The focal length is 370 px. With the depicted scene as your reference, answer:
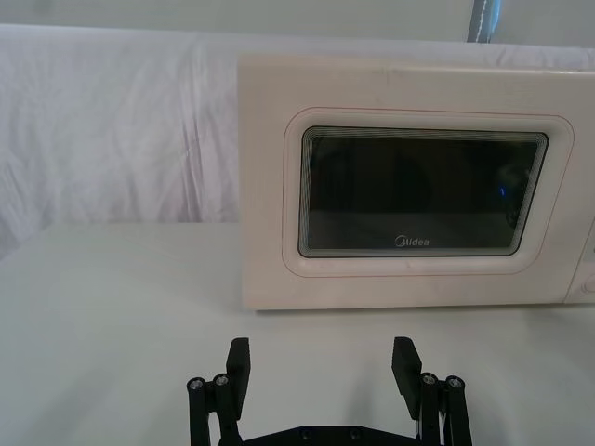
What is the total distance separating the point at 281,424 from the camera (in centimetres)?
27.9

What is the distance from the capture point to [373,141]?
318mm

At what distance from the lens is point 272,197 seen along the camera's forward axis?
323 mm

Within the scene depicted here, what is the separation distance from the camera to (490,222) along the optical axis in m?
0.366

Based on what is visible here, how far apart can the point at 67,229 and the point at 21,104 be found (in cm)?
21.9

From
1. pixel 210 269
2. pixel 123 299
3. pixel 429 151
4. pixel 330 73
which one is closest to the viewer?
pixel 330 73

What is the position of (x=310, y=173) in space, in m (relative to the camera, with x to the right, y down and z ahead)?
(0.010, -0.044, 0.323)

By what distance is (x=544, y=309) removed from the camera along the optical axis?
1.351ft

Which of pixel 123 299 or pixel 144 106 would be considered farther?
pixel 144 106

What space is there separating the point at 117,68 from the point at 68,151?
0.171 metres

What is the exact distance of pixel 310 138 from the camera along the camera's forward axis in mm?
309

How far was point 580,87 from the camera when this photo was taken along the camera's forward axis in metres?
0.312

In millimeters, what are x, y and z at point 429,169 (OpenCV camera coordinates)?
(119, -50, 336)

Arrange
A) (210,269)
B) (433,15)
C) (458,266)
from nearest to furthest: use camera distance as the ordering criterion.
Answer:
(458,266) → (210,269) → (433,15)

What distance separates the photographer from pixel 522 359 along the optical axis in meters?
0.343

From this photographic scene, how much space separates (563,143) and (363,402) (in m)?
0.290

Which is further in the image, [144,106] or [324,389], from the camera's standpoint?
[144,106]

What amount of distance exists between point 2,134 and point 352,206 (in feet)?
2.053

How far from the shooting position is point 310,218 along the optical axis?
343mm

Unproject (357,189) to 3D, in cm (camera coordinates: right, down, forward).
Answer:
(5.2, -3.2, 33.6)

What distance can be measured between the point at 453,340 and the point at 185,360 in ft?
0.850

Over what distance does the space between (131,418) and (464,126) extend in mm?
362

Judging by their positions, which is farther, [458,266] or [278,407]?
[458,266]
